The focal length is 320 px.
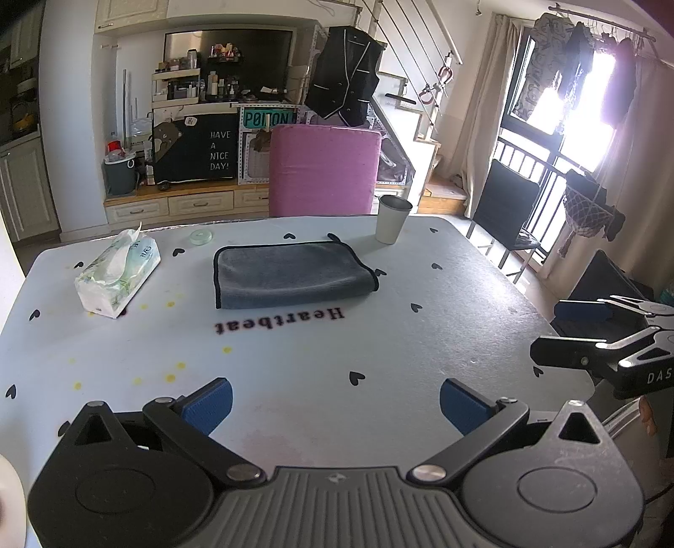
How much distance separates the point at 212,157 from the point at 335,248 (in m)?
1.750

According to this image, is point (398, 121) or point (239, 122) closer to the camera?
point (239, 122)

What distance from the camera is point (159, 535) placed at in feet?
0.128

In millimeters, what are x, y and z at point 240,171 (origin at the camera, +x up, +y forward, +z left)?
(959, 2006, 673)

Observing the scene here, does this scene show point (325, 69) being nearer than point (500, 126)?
Yes

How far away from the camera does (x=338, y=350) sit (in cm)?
49.7

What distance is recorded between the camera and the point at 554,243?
2.186m

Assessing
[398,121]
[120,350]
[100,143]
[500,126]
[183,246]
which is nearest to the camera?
[120,350]

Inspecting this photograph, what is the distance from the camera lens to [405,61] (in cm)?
171.4

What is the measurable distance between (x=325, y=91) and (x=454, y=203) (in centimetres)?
170.7

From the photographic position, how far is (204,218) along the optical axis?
2.112 metres

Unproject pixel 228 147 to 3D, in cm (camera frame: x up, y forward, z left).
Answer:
(110.4, 188.9, 74.4)

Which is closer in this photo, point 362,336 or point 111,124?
point 362,336

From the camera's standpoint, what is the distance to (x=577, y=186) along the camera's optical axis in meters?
1.356

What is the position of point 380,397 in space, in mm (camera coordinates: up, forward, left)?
(-132, 444, -66)

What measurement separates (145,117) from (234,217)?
46.18 inches

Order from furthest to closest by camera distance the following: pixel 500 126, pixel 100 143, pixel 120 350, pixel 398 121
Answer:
pixel 500 126
pixel 398 121
pixel 100 143
pixel 120 350

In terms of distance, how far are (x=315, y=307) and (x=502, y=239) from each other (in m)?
1.679

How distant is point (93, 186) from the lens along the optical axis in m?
1.587

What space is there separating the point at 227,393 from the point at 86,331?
1.586ft

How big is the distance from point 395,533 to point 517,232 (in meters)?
2.011

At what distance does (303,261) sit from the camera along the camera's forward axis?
2.101 ft

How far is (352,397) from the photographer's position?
437 millimetres
